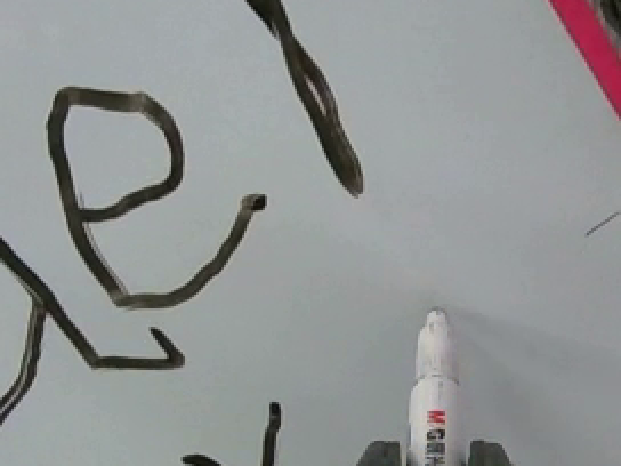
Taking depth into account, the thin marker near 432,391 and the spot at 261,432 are six centimetres apart.
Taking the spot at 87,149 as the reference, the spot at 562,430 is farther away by four centimetres.
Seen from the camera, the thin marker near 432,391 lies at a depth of sixteen centimetres.
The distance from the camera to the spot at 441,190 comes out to eighteen centimetres.
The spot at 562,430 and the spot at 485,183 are seven centimetres apart.
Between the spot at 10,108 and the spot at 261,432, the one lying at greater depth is the spot at 261,432.
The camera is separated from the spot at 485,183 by eighteen centimetres.
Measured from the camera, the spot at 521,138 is eighteen centimetres away.
